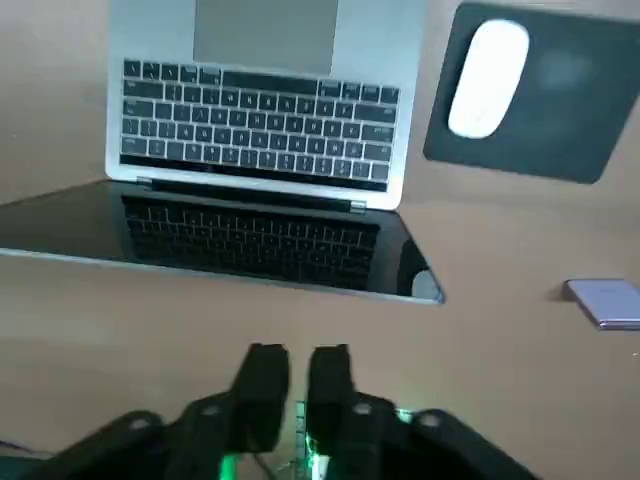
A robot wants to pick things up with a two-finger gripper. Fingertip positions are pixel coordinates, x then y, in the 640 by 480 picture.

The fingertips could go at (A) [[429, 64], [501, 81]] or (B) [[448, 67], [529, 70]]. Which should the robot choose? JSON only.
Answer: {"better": "B", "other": "finger_hits_object"}

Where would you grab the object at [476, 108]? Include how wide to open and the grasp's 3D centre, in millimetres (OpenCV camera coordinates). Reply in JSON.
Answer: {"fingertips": [[447, 74], [518, 91]], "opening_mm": 80, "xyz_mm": [173, -175, 416]}

